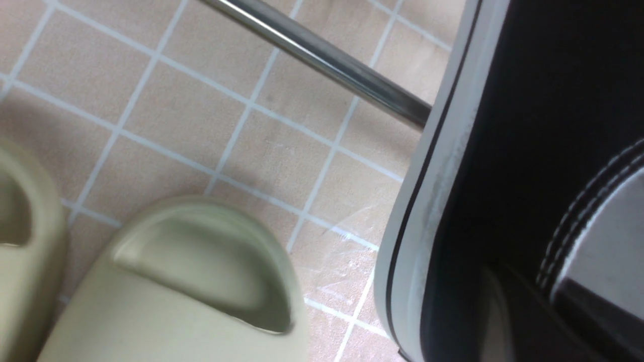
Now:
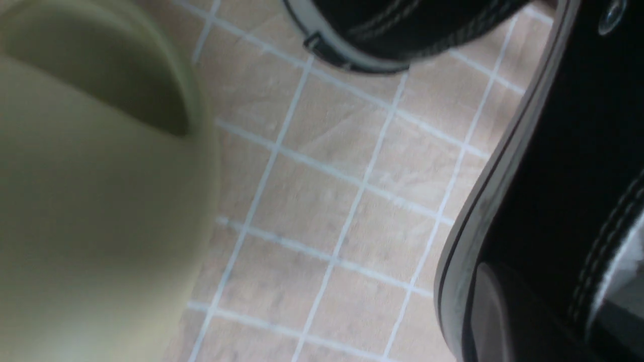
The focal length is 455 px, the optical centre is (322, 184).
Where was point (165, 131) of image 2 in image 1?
[272, 327]
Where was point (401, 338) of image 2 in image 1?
out of view
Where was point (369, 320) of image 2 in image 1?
out of view
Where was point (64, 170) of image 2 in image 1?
out of view
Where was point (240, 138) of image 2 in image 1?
[322, 311]
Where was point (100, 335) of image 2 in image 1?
out of view
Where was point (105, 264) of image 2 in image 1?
out of view
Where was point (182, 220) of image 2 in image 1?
out of view
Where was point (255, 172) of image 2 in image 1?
[334, 342]
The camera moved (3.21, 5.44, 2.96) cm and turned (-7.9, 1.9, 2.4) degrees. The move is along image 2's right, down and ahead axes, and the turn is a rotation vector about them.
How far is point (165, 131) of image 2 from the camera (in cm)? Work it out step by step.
Match in image 1: (272, 327)
Lens distortion: small
Corrected for the turn = (272, 327) rotated by (7.9, -1.9, -2.4) degrees = (263, 263)
Disparity in y = 263 - 131 = 132 px
Pixels from centre = 263 - 184 = 79 px
Depth = (focal length * move down - pixels from centre * move ahead) / disparity = (455 * 5.44 - 79 * 2.96) / 132 = (2475.2 - 233.84) / 132 = 2241.36 / 132 = 17.0 cm
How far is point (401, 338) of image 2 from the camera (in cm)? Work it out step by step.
Match in image 1: out of view, so can't triangulate
Estimated depth ≈ 24.7 cm
